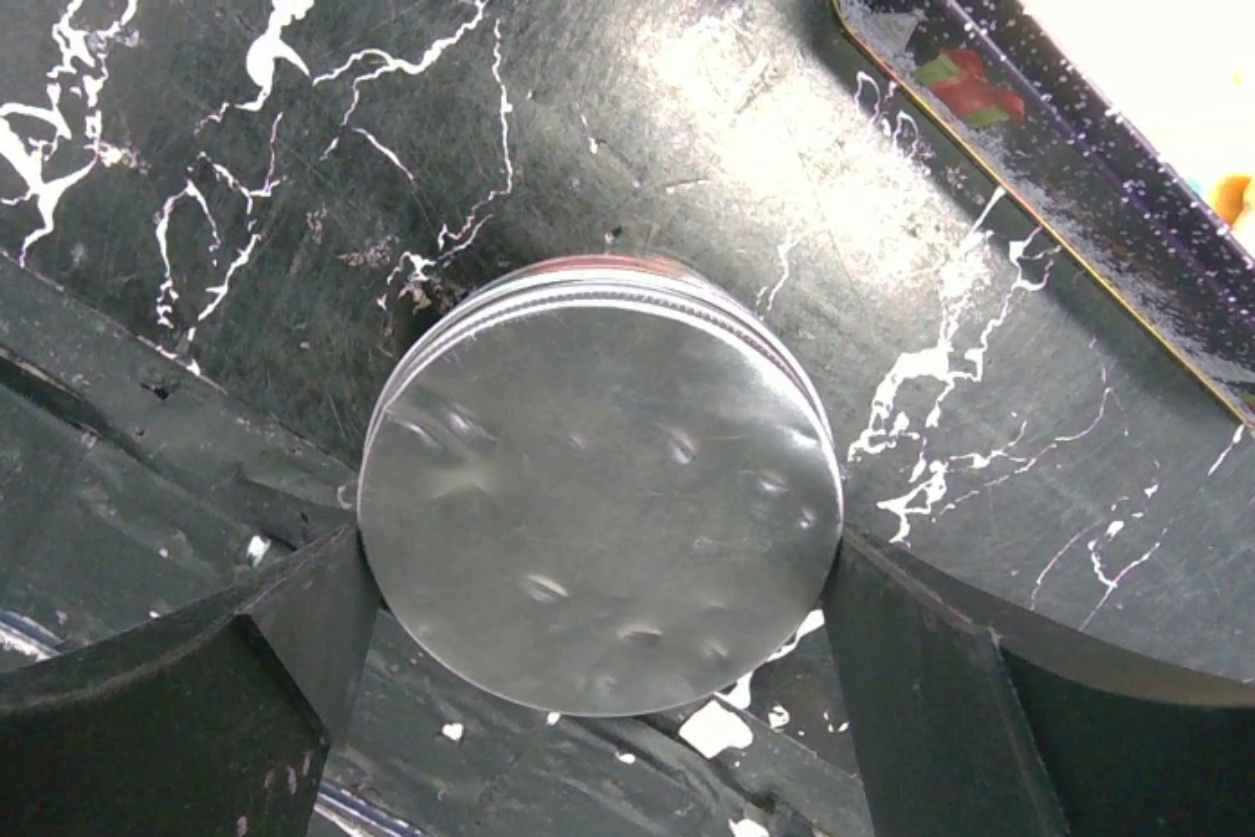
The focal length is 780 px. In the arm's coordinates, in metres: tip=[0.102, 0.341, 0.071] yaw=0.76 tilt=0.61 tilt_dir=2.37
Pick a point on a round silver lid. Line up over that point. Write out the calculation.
Round silver lid: at (601, 491)
Spot straight below the gripper: (601, 541)
Gap right in the picture ≈ 0.000 m
Gap up in the picture ≈ 0.015 m
Picture right, in the arm's axes = (cos(yaw), sin(yaw)) = (cos(0.76), sin(0.76)) = (0.725, 0.689)
Picture up, in the arm's axes = (-sin(yaw), cos(yaw)) = (-0.689, 0.725)
Move = gap right × picture right + gap up × picture up = 0.000 × (0.725, 0.689) + 0.015 × (-0.689, 0.725) = (-0.010, 0.011) m
New position = tip + move = (0.102, 0.341) + (-0.010, 0.011) = (0.092, 0.352) m
Length of the move = √((-0.010)² + 0.011²) = 0.015 m
Lined up before moving (within 0.02 m)? 0.015 < 0.02, so yes
